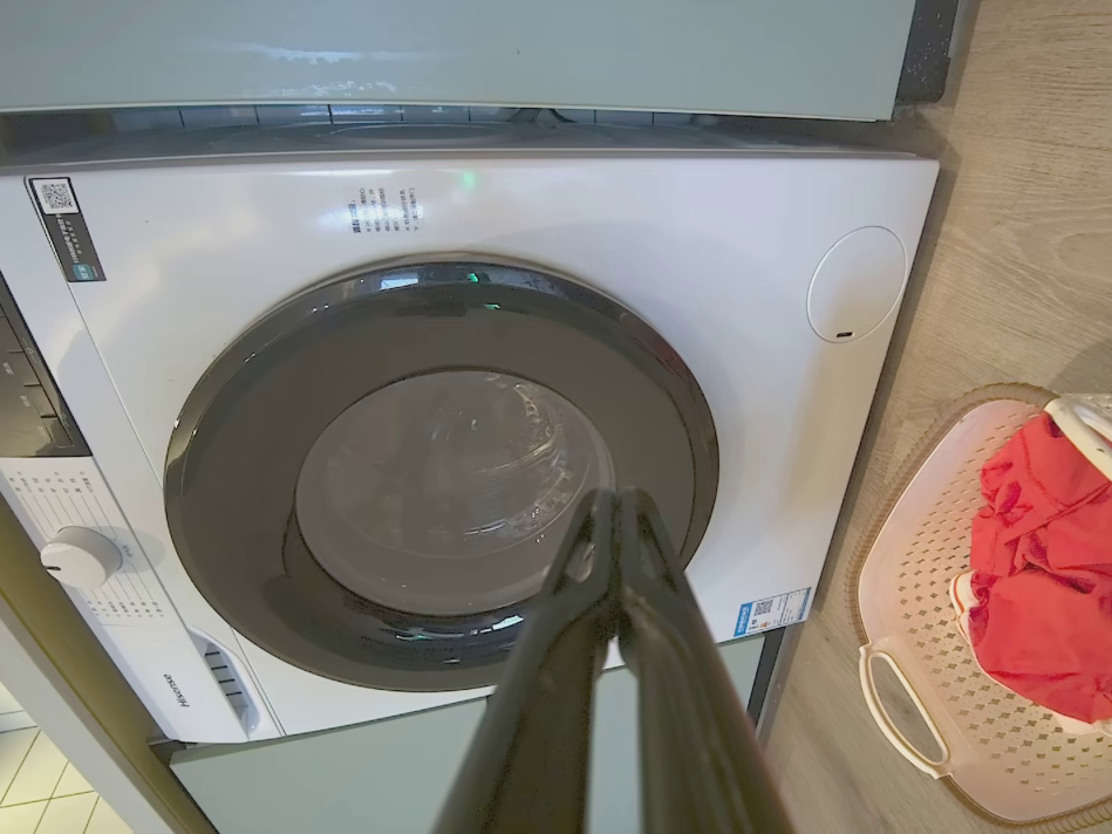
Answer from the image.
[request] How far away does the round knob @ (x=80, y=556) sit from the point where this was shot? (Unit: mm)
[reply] Roughly 460 millimetres.
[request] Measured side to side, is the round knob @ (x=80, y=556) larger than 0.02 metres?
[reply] yes
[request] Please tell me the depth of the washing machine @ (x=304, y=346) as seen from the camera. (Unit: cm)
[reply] Somewhere near 40.8 centimetres.
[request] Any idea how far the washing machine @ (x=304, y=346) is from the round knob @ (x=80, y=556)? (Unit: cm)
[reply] Estimated: 27.9 centimetres.
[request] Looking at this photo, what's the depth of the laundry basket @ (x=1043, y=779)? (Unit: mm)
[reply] Estimated at 399 millimetres.
